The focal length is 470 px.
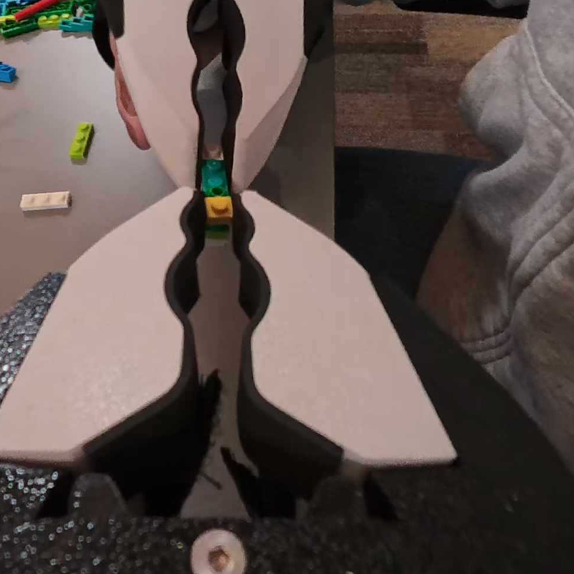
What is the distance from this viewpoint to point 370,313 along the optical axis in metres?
0.091

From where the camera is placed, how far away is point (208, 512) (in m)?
0.167

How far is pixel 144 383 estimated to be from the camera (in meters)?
0.072

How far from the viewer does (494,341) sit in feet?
0.799

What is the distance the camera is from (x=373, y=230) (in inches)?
14.14

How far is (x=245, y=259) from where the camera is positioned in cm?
10.0

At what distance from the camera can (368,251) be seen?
1.151 feet

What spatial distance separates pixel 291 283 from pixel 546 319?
0.125m

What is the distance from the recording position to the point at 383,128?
3.967ft

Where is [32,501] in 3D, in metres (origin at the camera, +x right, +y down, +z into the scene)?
(-0.031, 0.026, 0.057)

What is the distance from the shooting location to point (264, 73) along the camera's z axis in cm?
15.1

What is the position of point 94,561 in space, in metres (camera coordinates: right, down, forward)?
(-0.020, 0.028, 0.050)

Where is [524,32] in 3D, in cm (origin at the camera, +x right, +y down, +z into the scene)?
(9.9, -11.0, 20.8)
